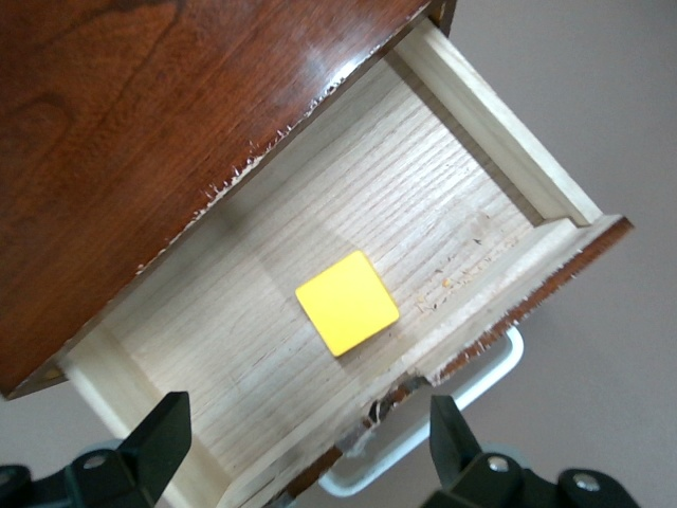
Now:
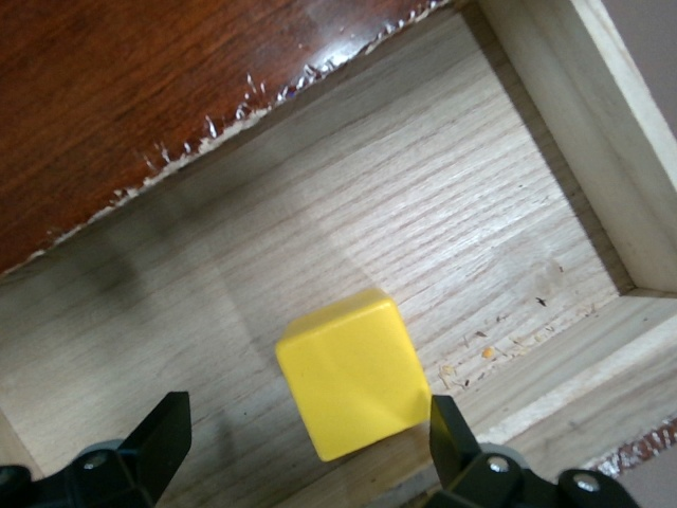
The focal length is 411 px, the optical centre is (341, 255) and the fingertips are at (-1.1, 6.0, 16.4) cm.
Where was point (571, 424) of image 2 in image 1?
[488, 310]
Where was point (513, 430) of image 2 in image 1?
[456, 323]
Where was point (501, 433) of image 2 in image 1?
[449, 326]
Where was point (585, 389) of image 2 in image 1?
[500, 289]
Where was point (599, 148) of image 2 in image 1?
[485, 131]
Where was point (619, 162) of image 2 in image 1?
[497, 138]
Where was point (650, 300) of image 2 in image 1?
[547, 225]
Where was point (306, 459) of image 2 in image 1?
[334, 374]
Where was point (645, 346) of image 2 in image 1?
[536, 254]
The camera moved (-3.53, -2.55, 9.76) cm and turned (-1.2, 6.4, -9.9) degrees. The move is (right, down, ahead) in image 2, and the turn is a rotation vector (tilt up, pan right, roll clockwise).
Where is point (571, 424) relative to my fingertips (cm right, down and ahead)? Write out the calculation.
Match in image 1: (488, 310)
Lens distortion: small
Without the rotation = (488, 310) rotated by (1.2, -6.4, 9.9) degrees = (427, 319)
Shift in x = 427 - 571 = -144 px
Pixels from centre = 427 - 341 = 86 px
Depth = (focal length · move right - pixels from centre · move ahead) / shift = (411 · (-3.53) - 86 · 9.76) / (-144) = (-1450.83 - 839.36) / (-144) = -2290.19 / (-144) = 15.9 cm
Right of the camera = (x - centre x) · depth / focal length = (571 - 341) · 15.9 / 411 = 8.9 cm
Down from the camera = (y - centre y) · depth / focal length = (424 - 255) · 15.9 / 411 = 6.5 cm
From the fingertips = (right, down, depth) - fingertips = (8.9, 6.5, 15.9) - (-1.1, 6.0, 16.4) = (10.0, 0.5, -0.5) cm
Between the fingers? no
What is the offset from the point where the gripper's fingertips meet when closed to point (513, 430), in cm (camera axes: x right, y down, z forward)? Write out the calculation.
Match in image 1: (456, 323)
Lens distortion: small
Without the rotation = (456, 323) rotated by (1.2, -6.4, 9.9) degrees = (396, 327)
Shift in x = 396 - 513 = -117 px
Pixels from centre = 396 - 341 = 55 px
Depth = (focal length · move right - pixels from centre · move ahead) / shift = (411 · (-3.53) - 55 · 9.76) / (-117) = (-1450.83 - 536.8) / (-117) = -1987.63 / (-117) = 17.0 cm
Right of the camera = (x - centre x) · depth / focal length = (513 - 341) · 17.0 / 411 = 7.1 cm
Down from the camera = (y - centre y) · depth / focal length = (430 - 255) · 17.0 / 411 = 7.2 cm
From the fingertips = (right, down, depth) - fingertips = (7.1, 7.2, 17.0) - (-1.1, 6.0, 16.4) = (8.2, 1.2, 0.6) cm
Between the fingers? no
